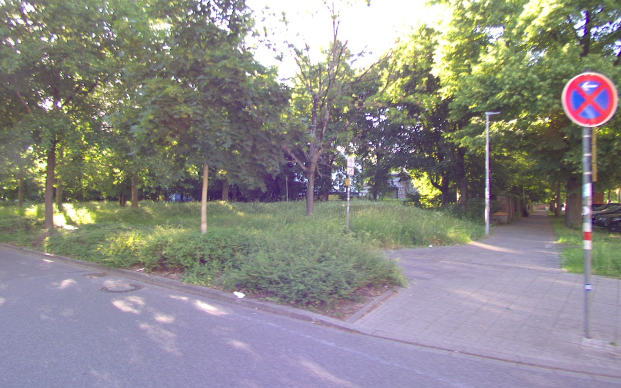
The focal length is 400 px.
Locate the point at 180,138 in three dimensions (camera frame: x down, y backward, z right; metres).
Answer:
(-1.29, -9.27, -3.09)

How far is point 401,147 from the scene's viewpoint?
34125mm

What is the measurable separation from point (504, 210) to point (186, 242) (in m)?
23.9

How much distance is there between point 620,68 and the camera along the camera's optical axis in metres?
4.42

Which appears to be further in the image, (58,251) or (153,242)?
(58,251)

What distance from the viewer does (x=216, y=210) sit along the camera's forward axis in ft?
75.4

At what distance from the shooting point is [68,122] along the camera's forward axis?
13.7m

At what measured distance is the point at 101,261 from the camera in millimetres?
8925

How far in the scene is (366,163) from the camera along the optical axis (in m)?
37.2

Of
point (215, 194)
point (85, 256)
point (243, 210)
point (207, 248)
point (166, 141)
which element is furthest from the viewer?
point (215, 194)

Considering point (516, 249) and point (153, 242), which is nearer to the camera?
point (153, 242)

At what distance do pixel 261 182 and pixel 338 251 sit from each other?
10.7ft

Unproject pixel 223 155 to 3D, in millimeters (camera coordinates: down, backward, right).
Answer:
(-829, -8806, -1956)

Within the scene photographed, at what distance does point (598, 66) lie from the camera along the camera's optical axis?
4525 mm

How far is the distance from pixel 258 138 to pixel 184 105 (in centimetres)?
295

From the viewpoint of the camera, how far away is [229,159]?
908cm

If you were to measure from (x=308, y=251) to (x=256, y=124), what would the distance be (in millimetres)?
3527

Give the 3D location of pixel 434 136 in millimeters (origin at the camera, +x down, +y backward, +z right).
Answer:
(-4114, -29427, 9056)

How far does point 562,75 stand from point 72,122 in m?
15.5

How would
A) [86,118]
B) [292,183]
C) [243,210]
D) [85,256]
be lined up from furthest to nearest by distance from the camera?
[292,183], [243,210], [86,118], [85,256]

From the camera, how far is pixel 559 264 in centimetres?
914

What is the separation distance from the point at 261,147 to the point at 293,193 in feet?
87.6

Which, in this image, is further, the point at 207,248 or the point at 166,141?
the point at 166,141
